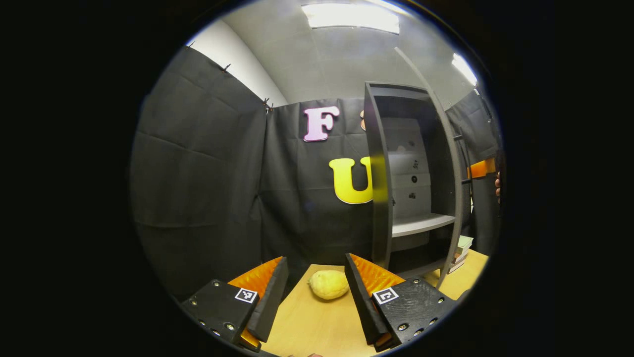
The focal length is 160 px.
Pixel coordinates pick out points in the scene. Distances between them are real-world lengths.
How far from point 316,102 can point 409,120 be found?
0.796 meters

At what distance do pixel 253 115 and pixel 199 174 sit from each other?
764 millimetres

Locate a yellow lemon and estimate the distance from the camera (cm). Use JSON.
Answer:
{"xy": [328, 283], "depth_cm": 50.0}

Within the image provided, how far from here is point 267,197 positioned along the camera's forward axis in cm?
105.3

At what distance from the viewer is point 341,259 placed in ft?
2.845

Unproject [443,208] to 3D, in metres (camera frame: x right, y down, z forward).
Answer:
(0.626, 0.157, 0.570)

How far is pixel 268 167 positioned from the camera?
110.9 centimetres

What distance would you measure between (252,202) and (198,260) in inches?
23.65

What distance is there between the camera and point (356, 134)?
102.9 centimetres

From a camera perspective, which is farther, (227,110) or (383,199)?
(227,110)

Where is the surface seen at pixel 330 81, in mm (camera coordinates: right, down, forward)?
(246, -1925, 2172)

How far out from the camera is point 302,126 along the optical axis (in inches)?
44.91

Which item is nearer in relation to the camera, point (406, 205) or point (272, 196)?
point (406, 205)

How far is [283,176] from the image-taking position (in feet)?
3.471

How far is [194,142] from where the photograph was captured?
2.092 feet

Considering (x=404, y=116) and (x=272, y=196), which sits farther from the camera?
(x=272, y=196)

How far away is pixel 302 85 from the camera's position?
2323mm

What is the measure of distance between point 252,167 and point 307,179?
0.432 meters

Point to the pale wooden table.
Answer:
(317,332)
